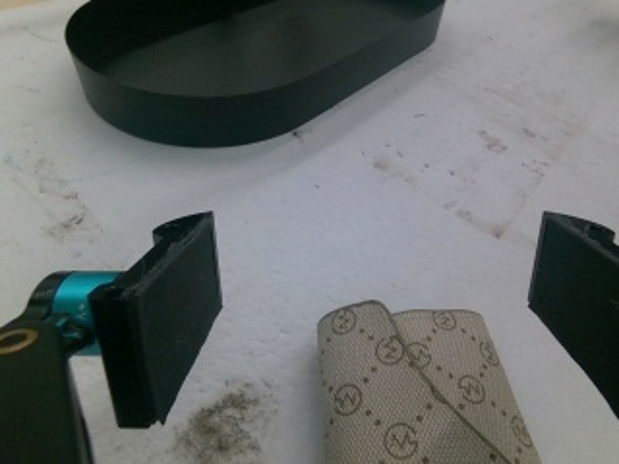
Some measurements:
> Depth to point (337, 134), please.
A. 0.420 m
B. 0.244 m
B
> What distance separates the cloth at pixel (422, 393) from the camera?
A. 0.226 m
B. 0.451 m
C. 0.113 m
C
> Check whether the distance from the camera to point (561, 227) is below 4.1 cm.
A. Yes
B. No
B
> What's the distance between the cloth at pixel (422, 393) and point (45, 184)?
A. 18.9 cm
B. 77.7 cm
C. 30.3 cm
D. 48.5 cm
A
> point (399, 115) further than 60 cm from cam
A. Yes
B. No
B
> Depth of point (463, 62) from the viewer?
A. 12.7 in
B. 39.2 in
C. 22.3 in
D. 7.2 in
A
